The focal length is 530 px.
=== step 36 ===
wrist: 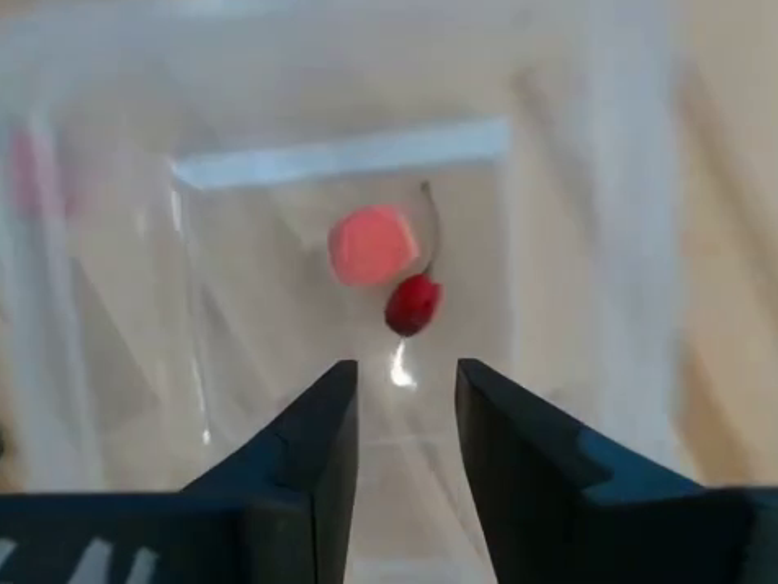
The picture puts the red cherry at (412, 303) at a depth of 18.5 cm.
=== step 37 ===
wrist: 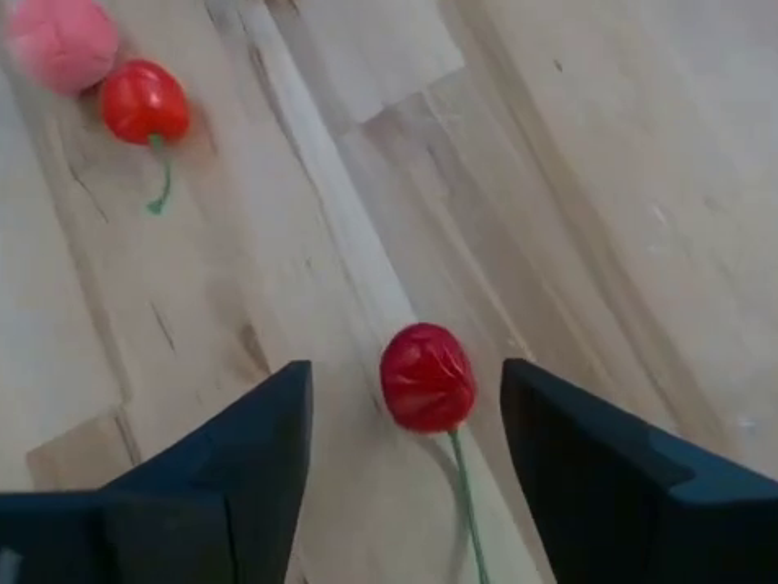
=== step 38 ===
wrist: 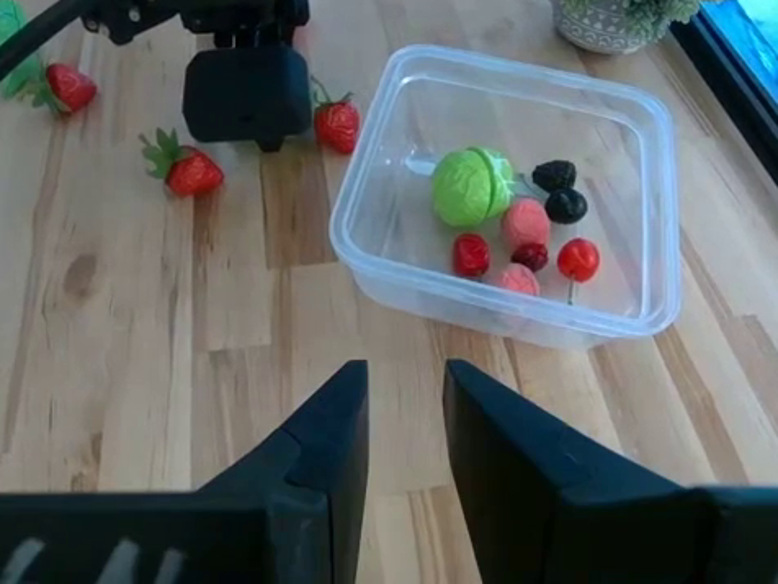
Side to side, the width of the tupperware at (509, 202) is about 17.0 cm.
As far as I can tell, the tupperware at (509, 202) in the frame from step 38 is 32.2 cm from the camera.
